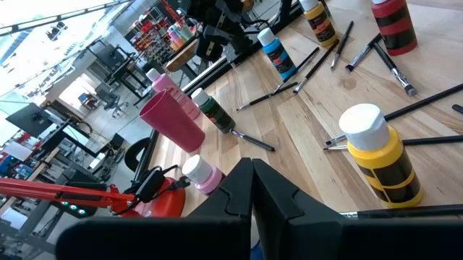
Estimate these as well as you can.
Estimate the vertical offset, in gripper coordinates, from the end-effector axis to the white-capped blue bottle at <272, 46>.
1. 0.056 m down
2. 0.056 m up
2
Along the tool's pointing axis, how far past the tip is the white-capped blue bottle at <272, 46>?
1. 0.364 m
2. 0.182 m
1
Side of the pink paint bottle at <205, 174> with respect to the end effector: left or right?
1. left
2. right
1
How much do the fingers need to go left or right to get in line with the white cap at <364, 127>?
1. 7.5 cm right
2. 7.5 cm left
1
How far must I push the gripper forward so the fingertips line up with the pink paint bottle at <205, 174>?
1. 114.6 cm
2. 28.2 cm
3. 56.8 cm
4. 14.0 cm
4
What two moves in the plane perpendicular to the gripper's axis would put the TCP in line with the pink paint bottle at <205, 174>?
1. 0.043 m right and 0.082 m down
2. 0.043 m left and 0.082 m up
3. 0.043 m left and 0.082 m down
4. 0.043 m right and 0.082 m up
3
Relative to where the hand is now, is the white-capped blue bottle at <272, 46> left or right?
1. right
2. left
1
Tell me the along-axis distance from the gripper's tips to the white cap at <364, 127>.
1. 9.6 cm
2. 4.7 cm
2
